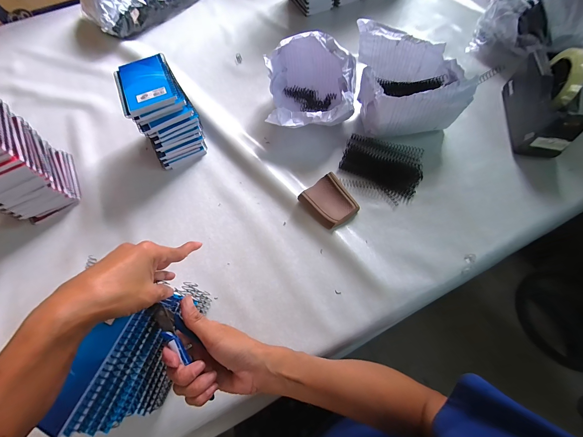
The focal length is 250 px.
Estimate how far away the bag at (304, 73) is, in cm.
52.7
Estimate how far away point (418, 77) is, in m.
0.443
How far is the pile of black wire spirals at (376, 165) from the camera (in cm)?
49.8
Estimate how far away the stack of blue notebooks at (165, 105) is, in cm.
50.1
